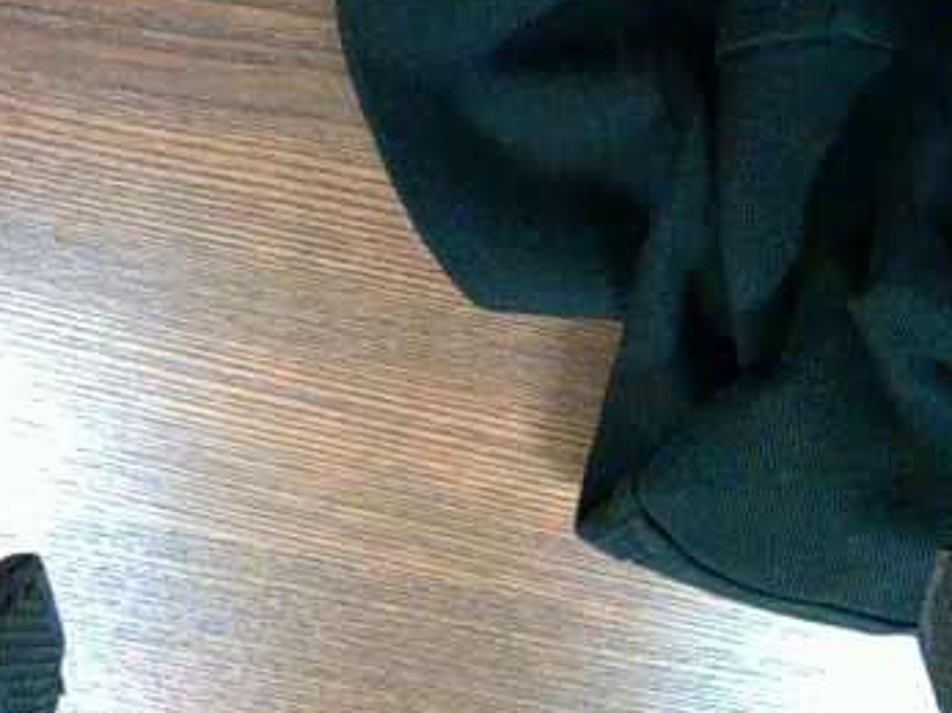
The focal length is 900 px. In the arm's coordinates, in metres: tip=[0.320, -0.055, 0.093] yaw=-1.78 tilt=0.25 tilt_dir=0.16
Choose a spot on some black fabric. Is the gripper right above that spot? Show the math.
Black fabric: pixel (865, 75)
Going straight down, the gripper lands at: (537, 332)
Offset right in the image ≈ 0.056 m
Offset up in the image ≈ 0.056 m
Image right, in the arm's axes = (cos(yaw), sin(yaw)) = (cos(-1.78), sin(-1.78)) = (-0.208, -0.978)
Image up, in the arm's axes = (-sin(yaw), cos(yaw)) = (0.978, -0.208)
Move = offset right · image right + offset up · image up = 0.056 · (-0.208, -0.978) + 0.056 · (0.978, -0.208) = (0.043, -0.066) m
New position = tip + move = (0.320, -0.055) + (0.043, -0.066) = (0.363, -0.121) m
Distance to move = √(0.043² + (-0.066)²) = 0.079 m
Lined up (within 0.02 m)? 0.079 ≥ 0.02, so no
